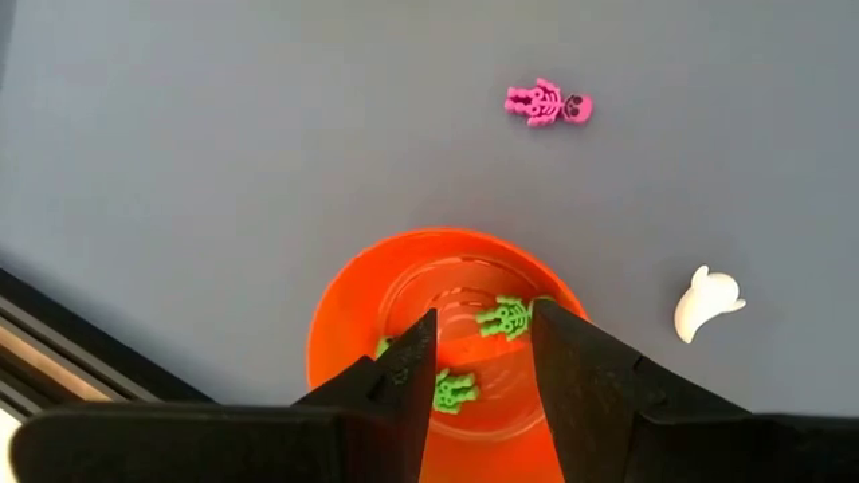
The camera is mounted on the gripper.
State whether the fingertips appear to the right or left of the pink skeleton at (546, 103) in the image.
left

Pretend the robot grabs the pink skeleton at (546, 103) and brings it to the orange bowl at (352, 302). Does the gripper carry it left or right in the frame?
left

Which vertical direction in the image is the orange bowl at (352, 302) from the pink skeleton at (546, 103)? Answer up or down.
down

